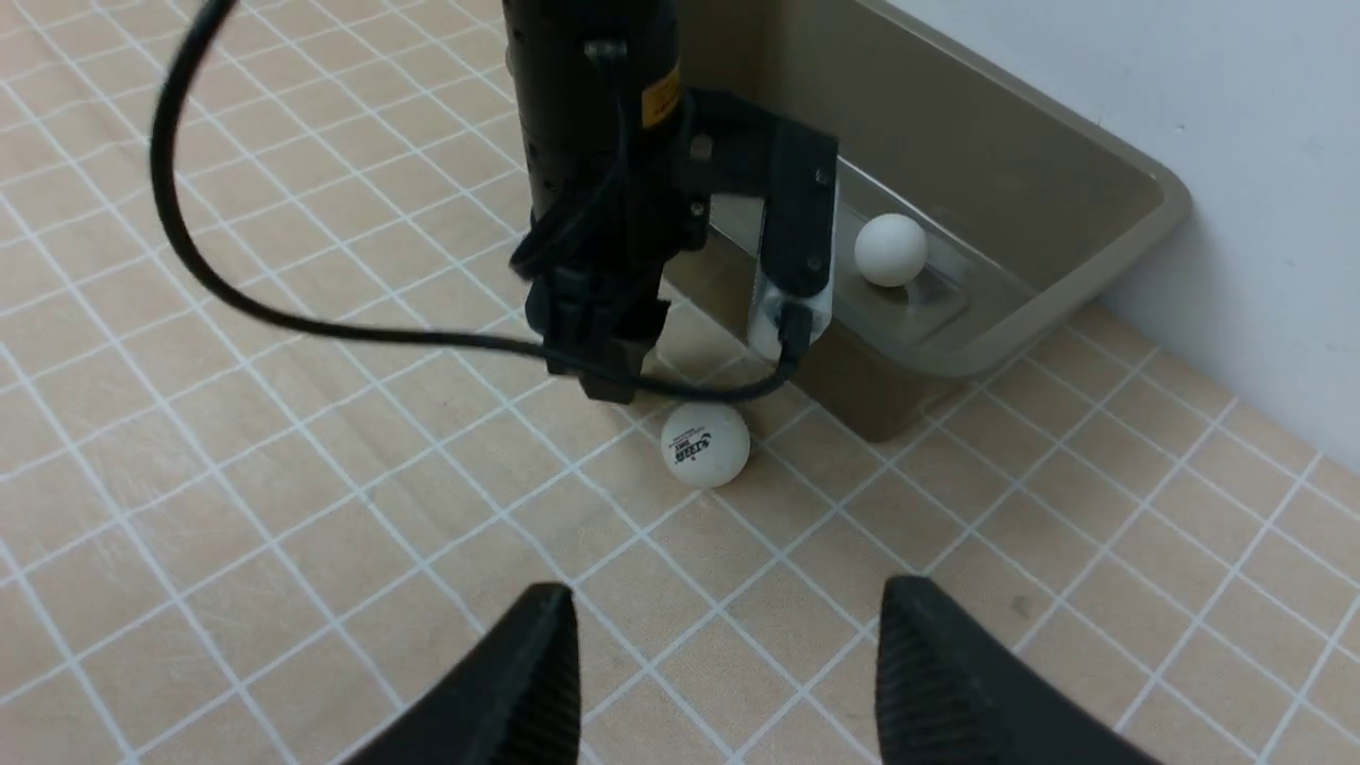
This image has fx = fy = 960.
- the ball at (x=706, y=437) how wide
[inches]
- I'd say 1.5 inches.
